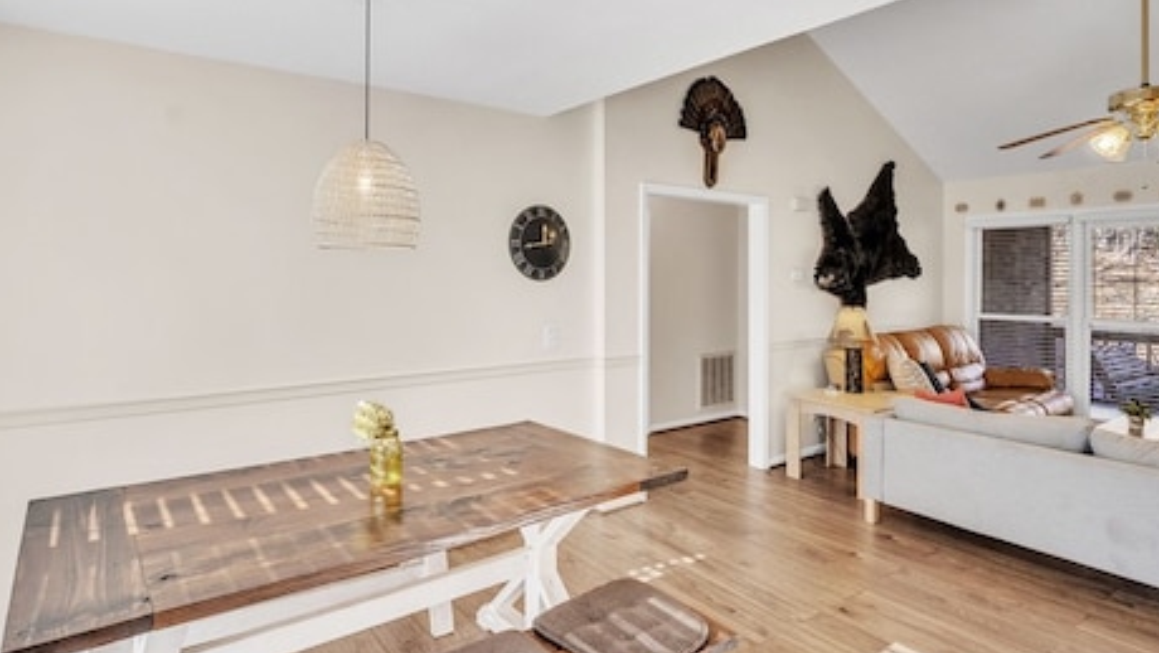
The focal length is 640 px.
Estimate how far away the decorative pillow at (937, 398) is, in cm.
429.3
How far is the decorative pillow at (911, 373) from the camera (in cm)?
466.0
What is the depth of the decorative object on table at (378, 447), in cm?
187.6
